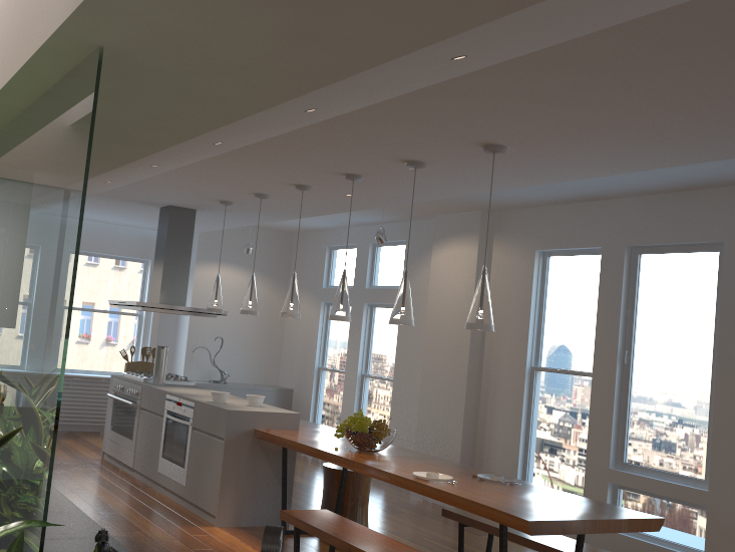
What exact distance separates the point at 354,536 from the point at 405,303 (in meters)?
1.38

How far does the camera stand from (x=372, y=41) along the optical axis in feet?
8.25

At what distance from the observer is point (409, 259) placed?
9261 mm

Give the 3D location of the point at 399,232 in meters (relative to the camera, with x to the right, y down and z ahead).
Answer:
(0.34, -0.46, 9.48)

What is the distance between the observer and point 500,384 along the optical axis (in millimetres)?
7866

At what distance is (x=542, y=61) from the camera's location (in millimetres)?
3356

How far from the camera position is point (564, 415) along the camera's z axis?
730 cm

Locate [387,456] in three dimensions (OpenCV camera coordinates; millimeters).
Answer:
(126, 1151, 5716)

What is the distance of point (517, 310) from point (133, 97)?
198 inches

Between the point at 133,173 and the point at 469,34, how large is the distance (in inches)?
154

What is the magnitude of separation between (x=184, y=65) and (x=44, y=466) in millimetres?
1355

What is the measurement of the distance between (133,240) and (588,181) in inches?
251

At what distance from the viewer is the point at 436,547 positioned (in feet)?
21.1

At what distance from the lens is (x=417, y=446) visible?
856 centimetres

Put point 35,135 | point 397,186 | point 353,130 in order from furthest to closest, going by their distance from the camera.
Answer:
point 397,186, point 353,130, point 35,135

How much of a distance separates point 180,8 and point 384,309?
7.50m

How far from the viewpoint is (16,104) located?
3679mm

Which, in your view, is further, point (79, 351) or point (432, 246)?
point (79, 351)

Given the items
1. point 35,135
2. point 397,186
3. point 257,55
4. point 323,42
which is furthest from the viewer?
point 397,186

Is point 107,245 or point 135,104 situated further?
point 107,245

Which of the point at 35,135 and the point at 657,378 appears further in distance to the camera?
the point at 657,378

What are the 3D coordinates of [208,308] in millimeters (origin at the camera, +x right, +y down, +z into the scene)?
(-1399, 286, 7744)

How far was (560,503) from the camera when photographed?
457 centimetres
